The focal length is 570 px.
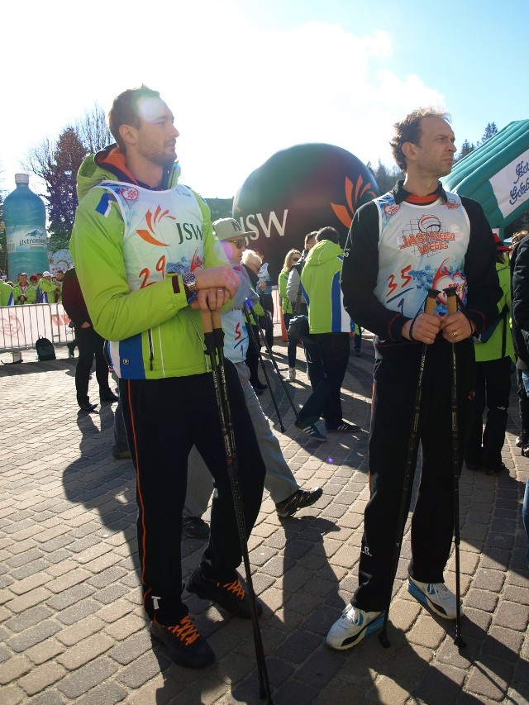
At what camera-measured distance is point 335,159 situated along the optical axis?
13570 millimetres

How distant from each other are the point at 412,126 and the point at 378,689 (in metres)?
2.52

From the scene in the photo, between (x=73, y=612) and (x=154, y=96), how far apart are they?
266cm

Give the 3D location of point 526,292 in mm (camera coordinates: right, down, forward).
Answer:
(1432, -329, 3090)

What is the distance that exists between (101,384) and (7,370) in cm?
480

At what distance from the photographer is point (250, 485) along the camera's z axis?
2.67 metres

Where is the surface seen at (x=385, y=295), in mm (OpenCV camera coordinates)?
(582, -274, 2721)

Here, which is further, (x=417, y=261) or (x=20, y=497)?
(x=20, y=497)

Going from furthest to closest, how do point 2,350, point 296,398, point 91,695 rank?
point 2,350 → point 296,398 → point 91,695

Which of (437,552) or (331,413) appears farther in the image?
(331,413)

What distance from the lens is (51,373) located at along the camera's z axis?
38.0 ft

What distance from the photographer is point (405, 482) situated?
2.56 meters

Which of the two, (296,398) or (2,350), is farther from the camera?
(2,350)

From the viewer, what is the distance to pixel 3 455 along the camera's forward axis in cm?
611

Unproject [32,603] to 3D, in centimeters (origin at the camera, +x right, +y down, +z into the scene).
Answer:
(-130, 141, 317)

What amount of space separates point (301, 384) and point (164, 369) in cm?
666

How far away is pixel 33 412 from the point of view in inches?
322

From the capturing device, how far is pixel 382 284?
8.96 ft

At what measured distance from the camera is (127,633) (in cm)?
284

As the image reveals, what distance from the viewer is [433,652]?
2562 millimetres

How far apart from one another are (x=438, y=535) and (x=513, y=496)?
1.90m

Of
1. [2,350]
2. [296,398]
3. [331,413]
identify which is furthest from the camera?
[2,350]

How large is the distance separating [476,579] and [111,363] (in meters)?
2.31
